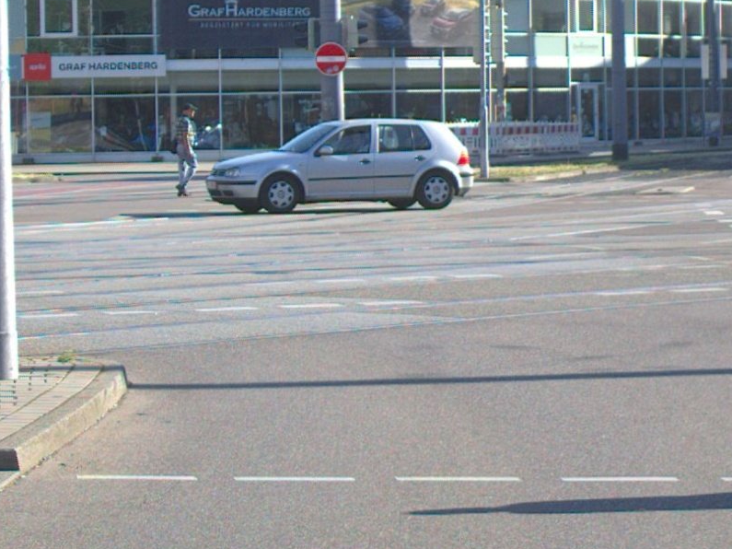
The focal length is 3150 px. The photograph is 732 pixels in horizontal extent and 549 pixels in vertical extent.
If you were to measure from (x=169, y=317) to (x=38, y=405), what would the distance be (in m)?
7.93

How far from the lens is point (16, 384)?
648 inches

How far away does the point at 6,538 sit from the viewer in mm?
11421

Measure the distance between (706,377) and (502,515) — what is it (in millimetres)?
6782

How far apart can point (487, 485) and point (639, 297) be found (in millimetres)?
11837

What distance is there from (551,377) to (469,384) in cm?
83

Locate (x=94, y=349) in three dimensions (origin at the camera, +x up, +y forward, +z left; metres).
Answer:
(-0.49, 20.40, 1.76)

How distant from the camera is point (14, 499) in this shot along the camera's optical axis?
12.6 m

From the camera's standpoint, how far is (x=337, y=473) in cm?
1374

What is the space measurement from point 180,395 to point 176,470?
352 centimetres

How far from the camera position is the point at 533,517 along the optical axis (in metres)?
12.4

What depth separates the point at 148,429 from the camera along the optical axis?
50.9 ft

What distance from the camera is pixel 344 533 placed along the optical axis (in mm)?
11804

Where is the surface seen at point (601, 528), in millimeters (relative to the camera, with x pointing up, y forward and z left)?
(-955, 12057, -893)

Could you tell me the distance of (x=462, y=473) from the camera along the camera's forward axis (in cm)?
1381

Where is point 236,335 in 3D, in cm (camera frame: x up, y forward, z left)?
(-41, 2136, 88)

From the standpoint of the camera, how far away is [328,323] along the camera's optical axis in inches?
887
